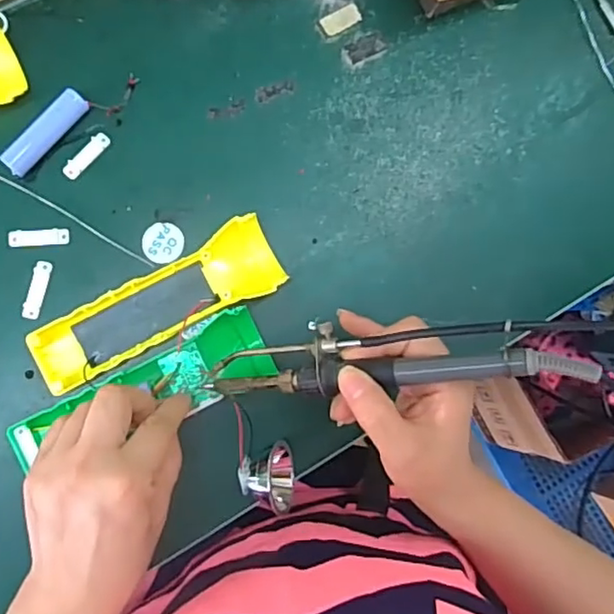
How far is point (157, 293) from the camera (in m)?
0.382
